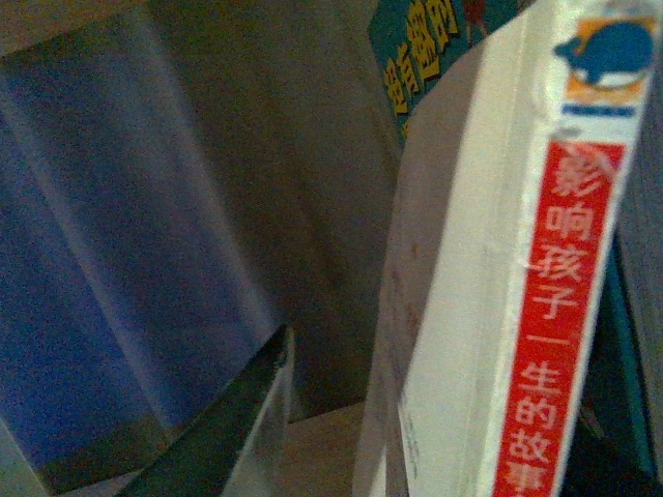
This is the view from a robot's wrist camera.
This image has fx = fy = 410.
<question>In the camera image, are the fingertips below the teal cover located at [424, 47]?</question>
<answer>yes</answer>
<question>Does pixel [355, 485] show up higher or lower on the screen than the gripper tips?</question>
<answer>lower</answer>
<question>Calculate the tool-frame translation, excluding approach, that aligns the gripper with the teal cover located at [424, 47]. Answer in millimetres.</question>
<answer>right: 28, up: 59</answer>
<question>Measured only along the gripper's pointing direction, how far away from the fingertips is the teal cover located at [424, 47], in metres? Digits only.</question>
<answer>0.103</answer>
